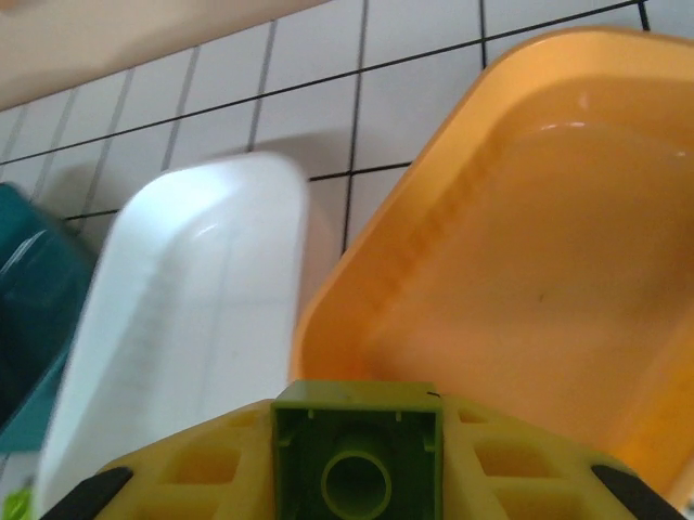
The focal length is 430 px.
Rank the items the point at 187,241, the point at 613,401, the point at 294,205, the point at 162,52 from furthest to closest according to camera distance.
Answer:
1. the point at 162,52
2. the point at 187,241
3. the point at 294,205
4. the point at 613,401

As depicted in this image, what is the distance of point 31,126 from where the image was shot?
556 millimetres

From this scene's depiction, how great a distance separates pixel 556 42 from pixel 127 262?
1.003 ft

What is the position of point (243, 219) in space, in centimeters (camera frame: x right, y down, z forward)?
(-8.2, -3.6, 33.9)

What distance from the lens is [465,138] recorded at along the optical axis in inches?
9.40

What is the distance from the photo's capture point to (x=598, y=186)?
245mm

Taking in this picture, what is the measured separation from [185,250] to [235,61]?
0.212 metres

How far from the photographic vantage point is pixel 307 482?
0.074m

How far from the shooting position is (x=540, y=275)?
0.241m

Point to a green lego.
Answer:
(358, 471)

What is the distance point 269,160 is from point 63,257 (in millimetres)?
283

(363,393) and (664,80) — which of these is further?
(664,80)

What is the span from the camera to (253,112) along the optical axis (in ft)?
1.288

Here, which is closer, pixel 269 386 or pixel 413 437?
pixel 413 437

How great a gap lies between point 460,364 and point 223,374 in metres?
0.164

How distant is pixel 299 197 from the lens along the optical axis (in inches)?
9.77

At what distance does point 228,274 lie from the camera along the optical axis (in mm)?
331

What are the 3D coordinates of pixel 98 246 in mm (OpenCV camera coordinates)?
(-240, -18, 411)
